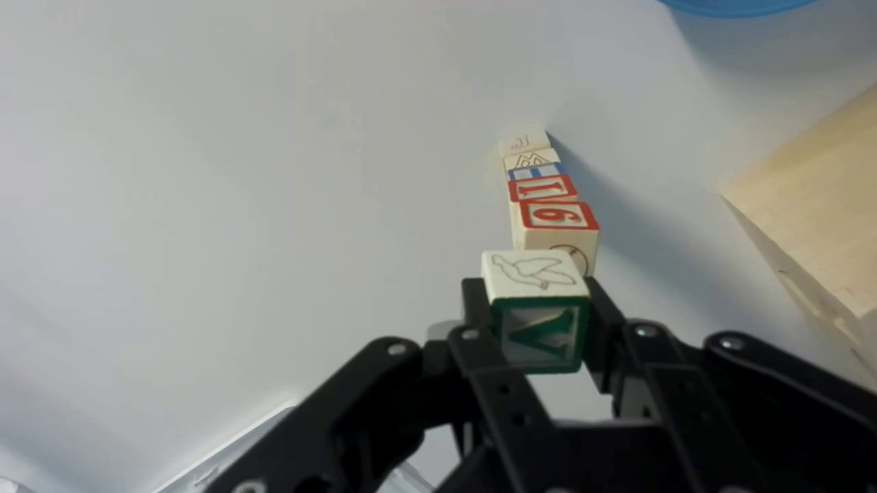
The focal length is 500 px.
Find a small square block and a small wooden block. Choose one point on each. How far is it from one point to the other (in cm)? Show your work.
Small square block: at (546, 187), depth: about 23.5 cm
Small wooden block: at (531, 158), depth: about 29.2 cm
Difference in the image plane: about 2.4 cm
Depth difference = 29.2 - 23.5 = 5.7 cm
Total distance = sqrt(difference in the image plane^2 + depth difference^2) = sqrt(2.4^2 + 5.7^2) = 6.2 cm
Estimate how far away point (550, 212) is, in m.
0.211
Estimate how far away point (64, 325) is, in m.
0.427
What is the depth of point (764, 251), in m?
0.345
